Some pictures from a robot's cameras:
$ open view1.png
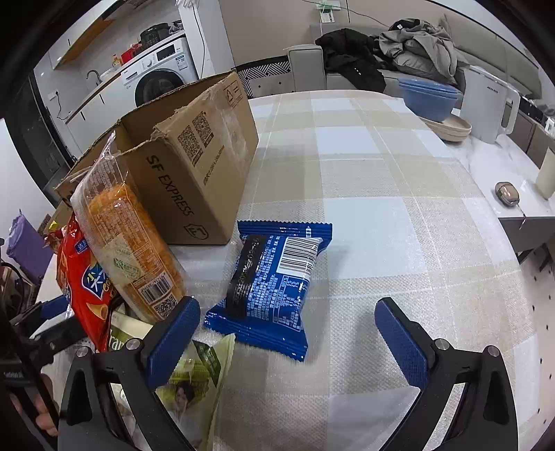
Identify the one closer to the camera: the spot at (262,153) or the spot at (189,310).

The spot at (189,310)

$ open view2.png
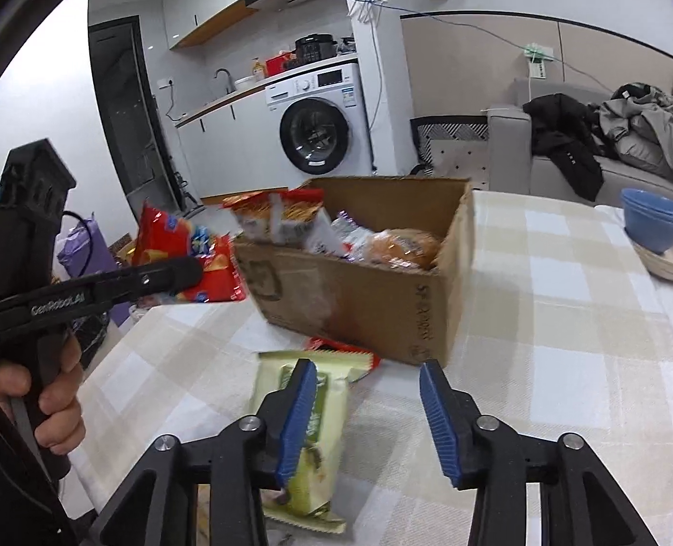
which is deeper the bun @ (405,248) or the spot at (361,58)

The spot at (361,58)

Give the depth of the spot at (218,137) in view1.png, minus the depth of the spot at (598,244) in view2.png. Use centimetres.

-16.6 cm

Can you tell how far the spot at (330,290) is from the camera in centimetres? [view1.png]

14.0 cm

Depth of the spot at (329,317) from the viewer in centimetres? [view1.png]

13.0 cm

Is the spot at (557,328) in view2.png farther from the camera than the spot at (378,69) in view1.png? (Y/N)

N

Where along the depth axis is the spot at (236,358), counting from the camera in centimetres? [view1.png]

12.1 cm

